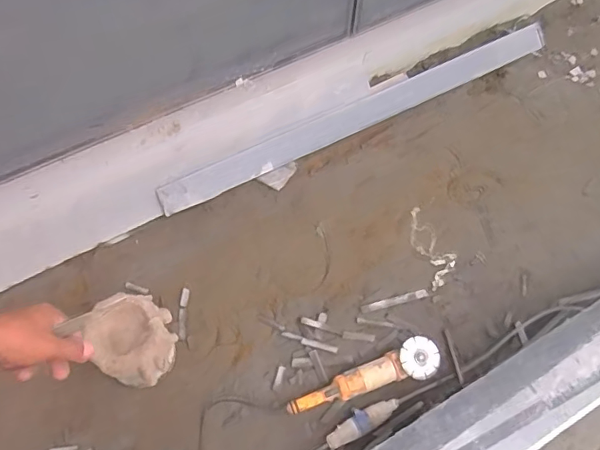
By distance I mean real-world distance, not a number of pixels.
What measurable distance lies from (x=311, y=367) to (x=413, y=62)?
3.769 ft

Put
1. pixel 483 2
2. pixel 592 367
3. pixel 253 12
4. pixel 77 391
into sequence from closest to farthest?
pixel 592 367
pixel 77 391
pixel 253 12
pixel 483 2

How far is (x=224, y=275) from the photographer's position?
144.6 centimetres

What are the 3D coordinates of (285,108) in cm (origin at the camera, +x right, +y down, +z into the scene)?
(-4.7, -36.4, 158.9)

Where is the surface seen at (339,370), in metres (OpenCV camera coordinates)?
(0.101, 0.376, 1.319)

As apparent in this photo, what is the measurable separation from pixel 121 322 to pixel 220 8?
0.960 metres

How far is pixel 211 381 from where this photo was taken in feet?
4.270

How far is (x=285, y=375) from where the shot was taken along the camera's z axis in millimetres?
1313

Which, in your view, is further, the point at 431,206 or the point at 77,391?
the point at 431,206

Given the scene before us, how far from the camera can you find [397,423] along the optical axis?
1.255 meters

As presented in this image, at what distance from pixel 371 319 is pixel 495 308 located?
352 millimetres

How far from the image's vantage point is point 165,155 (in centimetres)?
146.6

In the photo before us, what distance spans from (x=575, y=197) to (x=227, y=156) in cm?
110.8

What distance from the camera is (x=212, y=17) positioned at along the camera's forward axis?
1556mm

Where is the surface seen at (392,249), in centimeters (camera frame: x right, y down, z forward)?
(27.4, 7.2, 151.7)

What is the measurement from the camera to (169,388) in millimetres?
1293

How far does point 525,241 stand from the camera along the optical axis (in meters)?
1.551

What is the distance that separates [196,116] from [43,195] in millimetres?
473

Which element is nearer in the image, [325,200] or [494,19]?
[325,200]

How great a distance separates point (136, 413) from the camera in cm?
126.6

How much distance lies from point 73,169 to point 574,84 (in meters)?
1.721

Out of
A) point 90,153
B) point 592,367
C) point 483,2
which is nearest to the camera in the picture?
point 592,367

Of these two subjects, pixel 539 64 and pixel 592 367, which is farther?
pixel 539 64
